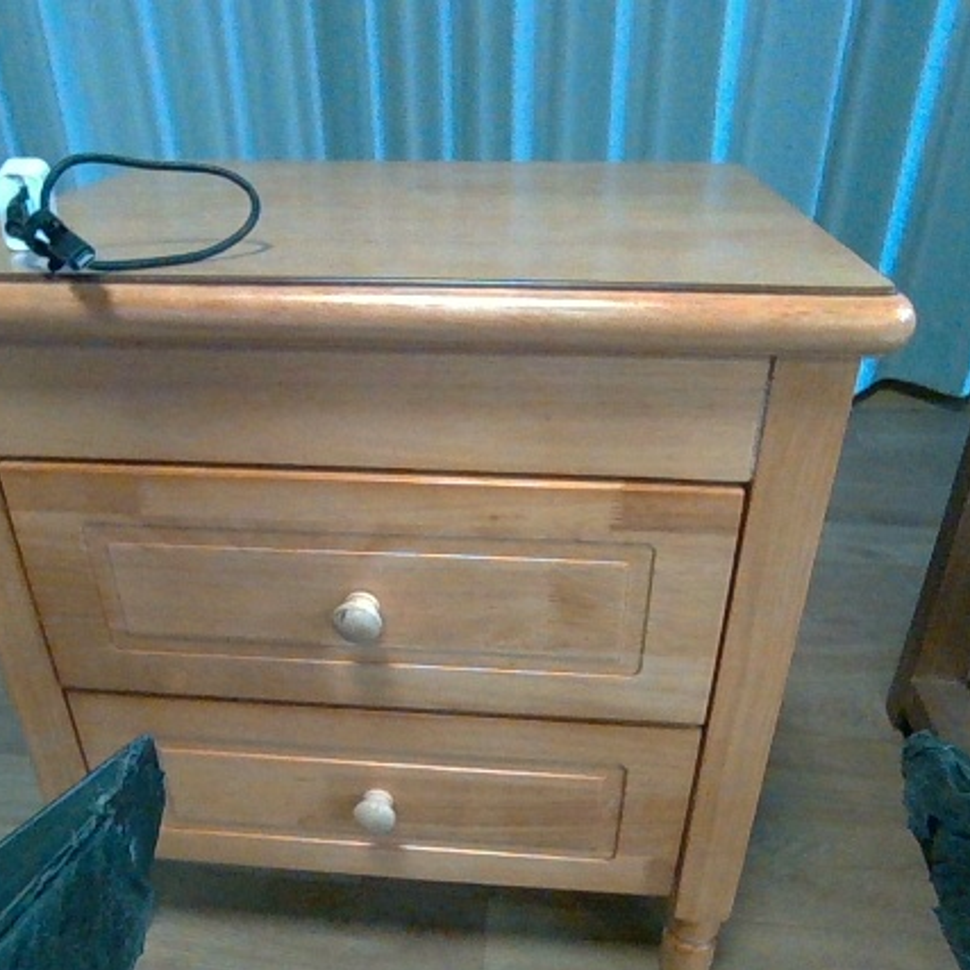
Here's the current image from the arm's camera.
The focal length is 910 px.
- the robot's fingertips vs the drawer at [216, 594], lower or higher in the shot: lower
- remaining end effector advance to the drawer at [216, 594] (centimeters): 33.8
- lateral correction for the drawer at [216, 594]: left
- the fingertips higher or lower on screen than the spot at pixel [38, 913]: higher
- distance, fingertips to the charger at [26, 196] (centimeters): 40.8
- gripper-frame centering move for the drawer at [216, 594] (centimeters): left: 13.2, down: 19.3
